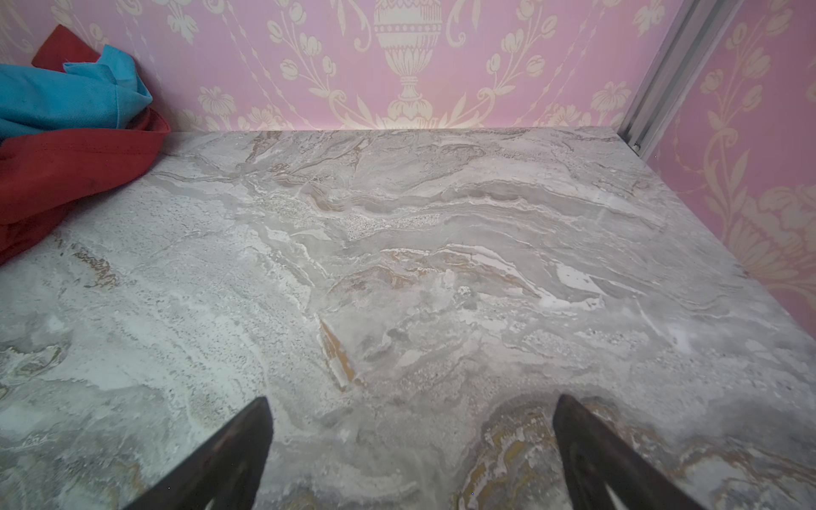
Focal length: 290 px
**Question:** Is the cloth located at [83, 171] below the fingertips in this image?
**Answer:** No.

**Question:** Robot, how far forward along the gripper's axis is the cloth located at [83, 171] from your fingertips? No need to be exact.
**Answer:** 22 centimetres from the fingertips.

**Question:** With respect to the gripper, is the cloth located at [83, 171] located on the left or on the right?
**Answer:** Looks like left.

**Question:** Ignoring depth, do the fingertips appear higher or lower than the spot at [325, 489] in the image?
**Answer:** The fingertips are higher in the image.

